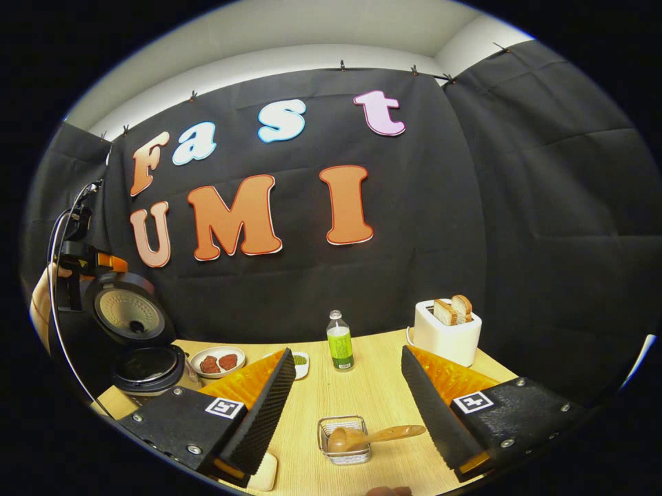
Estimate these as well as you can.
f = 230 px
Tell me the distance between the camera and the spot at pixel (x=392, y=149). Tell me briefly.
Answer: 0.725 m.
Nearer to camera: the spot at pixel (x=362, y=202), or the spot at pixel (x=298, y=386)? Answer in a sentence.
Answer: I'd say the spot at pixel (x=298, y=386).
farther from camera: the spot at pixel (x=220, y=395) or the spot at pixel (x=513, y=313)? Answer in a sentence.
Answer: The spot at pixel (x=513, y=313) lies farther out.
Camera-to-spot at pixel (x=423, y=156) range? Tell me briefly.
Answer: Somewhere near 0.729 m.
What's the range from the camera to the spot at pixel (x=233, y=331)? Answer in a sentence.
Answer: It's about 0.786 m away.
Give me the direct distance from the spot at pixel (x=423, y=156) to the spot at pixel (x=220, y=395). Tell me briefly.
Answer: 0.910 m
